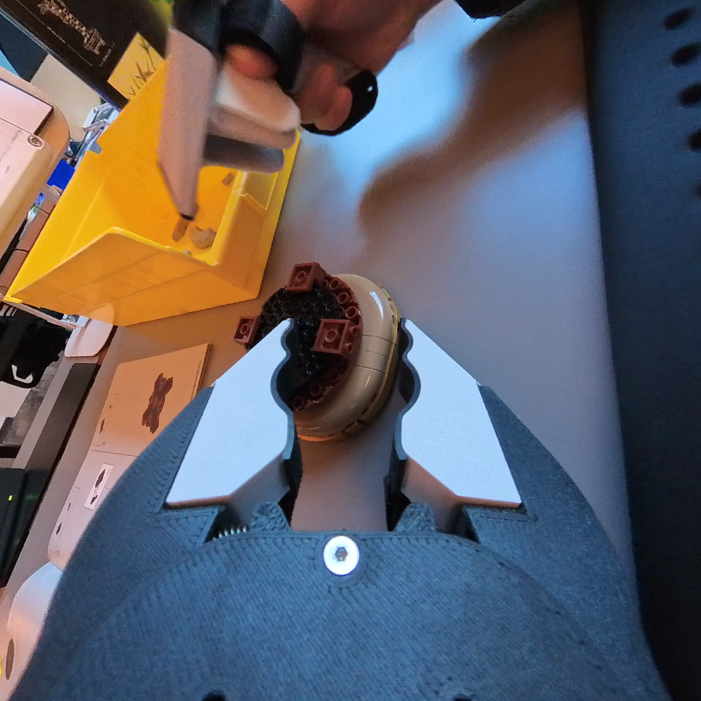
Q: Estimate depth: the grey table at x=474, y=265.
a: 0.152 meters b: 0.329 meters
A: a: 0.152 meters
Q: What's the z-distance of the yellow bin at x=125, y=212 from the camera?
a: 0.396 meters b: 1.457 meters c: 0.759 meters d: 2.797 meters
A: a: 0.396 meters
Q: Which is farther from the spot the photo was taken from, the point at x=439, y=317 or the instruction booklet at x=152, y=402?
a: the instruction booklet at x=152, y=402 b: the point at x=439, y=317
A: a: the instruction booklet at x=152, y=402
Q: Tell me the distance from the viewpoint to the point at x=420, y=343.
a: 0.113 meters b: 0.237 meters c: 0.054 meters
A: a: 0.113 meters
